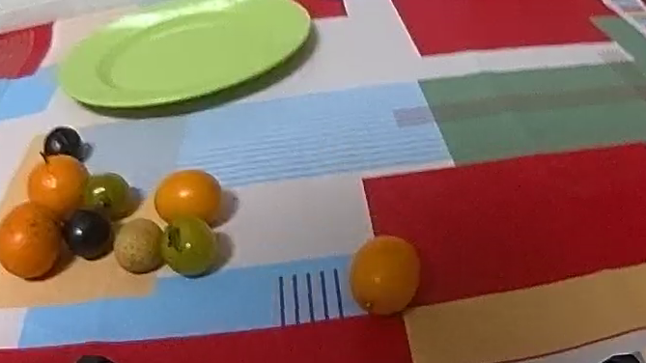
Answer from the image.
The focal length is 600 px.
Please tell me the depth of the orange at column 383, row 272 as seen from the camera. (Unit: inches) 9.7
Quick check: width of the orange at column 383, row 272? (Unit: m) 0.030
